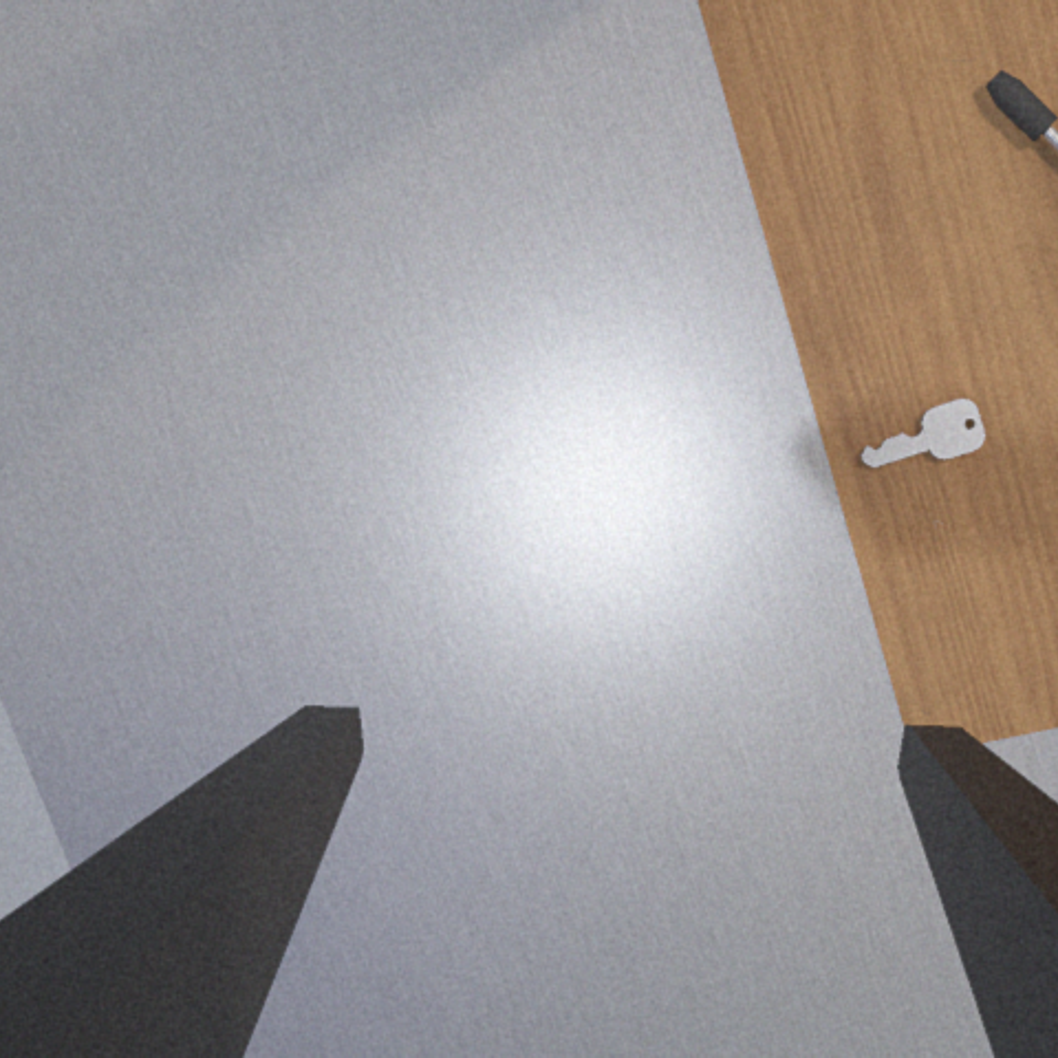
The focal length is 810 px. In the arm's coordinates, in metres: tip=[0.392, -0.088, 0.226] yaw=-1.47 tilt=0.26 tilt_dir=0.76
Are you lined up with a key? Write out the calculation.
Key: pixel (935, 435)
Spot straight below the gripper: (727, 512)
Offset right in the image ≈ 0.075 m
Offset up in the image ≈ 0.033 m
Image right, in the arm's axes = (cos(yaw), sin(yaw)) = (cos(-1.47), sin(-1.47)) = (0.101, -0.995)
Image up, in the arm's axes = (-sin(yaw), cos(yaw)) = (0.995, 0.101)
Move = offset right · image right + offset up · image up = 0.075 · (0.101, -0.995) + 0.033 · (0.995, 0.101) = (0.040, -0.071) m
Goal = tip + move = (0.392, -0.088) + (0.040, -0.071) = (0.432, -0.159) m
Distance to move = √(0.040² + (-0.071)²) = 0.081 m
Lined up (within 0.02 m)? 0.081 ≥ 0.02, so no
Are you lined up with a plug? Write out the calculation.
Plug: pixel (1030, 115)
Spot straight below the gripper: (727, 512)
Offset right in the image ≈ 0.096 m
Offset up in the image ≈ 0.140 m
Image right, in the arm's axes = (cos(yaw), sin(yaw)) = (cos(-1.47), sin(-1.47)) = (0.101, -0.995)
Image up, in the arm's axes = (-sin(yaw), cos(yaw)) = (0.995, 0.101)
Move = offset right · image right + offset up · image up = 0.096 · (0.101, -0.995) + 0.140 · (0.995, 0.101) = (0.149, -0.081) m
Goal = tip + move = (0.392, -0.088) + (0.149, -0.081) = (0.541, -0.169) m
Distance to move = √(0.149² + (-0.081)²) = 0.170 m
Lined up (within 0.02 m)? 0.170 ≥ 0.02, so no
